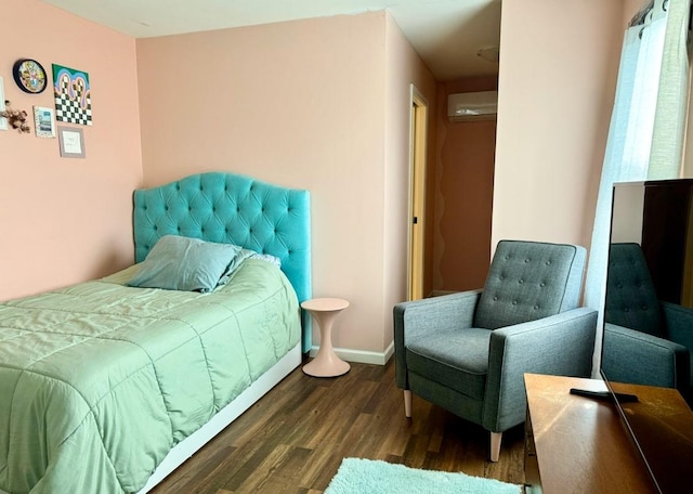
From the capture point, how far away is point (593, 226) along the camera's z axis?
262 cm

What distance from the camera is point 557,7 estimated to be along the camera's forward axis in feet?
8.72

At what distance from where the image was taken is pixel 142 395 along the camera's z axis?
5.68 ft

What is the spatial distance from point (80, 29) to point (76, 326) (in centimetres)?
212

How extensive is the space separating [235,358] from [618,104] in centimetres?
231

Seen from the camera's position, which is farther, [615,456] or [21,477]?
[21,477]

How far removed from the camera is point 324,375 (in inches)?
119

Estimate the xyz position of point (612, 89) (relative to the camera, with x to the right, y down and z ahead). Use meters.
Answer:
(1.49, -0.88, 2.59)

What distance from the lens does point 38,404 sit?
1.49 metres

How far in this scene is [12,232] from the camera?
8.75 ft

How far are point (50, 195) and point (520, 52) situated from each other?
299 centimetres

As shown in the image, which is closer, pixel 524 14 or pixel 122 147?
pixel 524 14

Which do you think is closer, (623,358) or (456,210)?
(623,358)

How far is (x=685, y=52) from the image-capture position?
178 centimetres

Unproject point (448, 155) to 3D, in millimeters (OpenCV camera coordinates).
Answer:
(1081, -966, 4891)

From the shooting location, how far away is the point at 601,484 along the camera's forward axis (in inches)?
41.8

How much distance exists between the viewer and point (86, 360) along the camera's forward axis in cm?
162

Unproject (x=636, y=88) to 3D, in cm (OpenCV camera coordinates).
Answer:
(133, -73, 213)

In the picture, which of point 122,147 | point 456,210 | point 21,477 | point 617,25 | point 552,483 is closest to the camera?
point 552,483

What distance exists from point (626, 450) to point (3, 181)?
313 centimetres

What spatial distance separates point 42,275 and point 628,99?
3422 mm

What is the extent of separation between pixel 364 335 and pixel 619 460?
2.17 metres

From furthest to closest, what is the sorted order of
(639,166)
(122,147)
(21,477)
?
(122,147), (639,166), (21,477)
